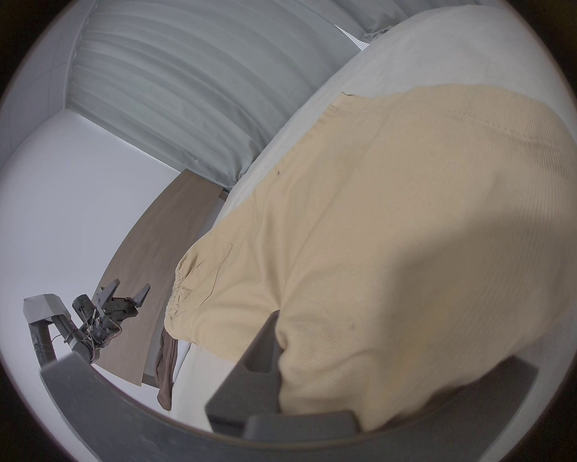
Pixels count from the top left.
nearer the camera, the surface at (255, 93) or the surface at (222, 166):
the surface at (255, 93)
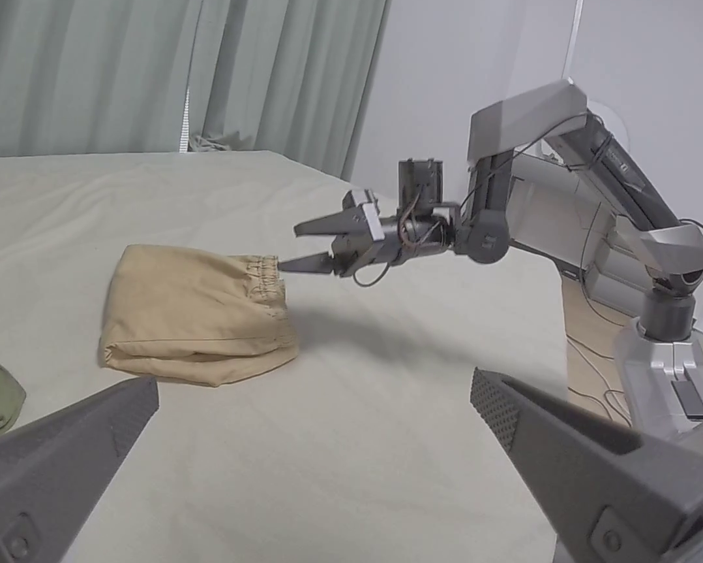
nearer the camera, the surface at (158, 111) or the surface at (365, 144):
the surface at (158, 111)
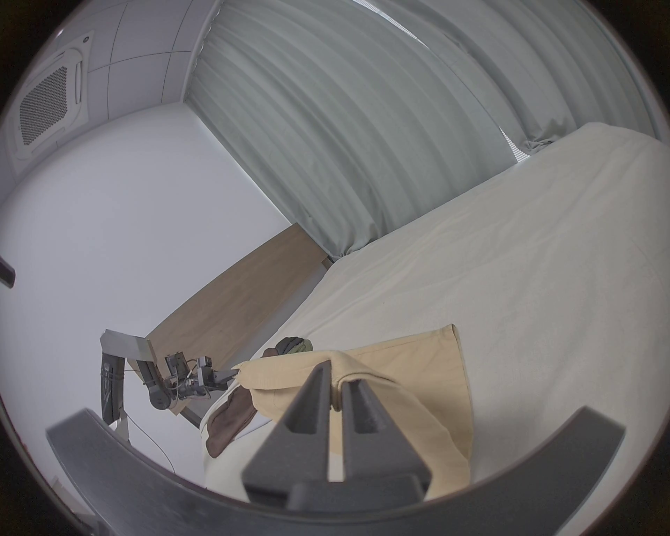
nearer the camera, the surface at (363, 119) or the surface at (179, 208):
the surface at (363, 119)
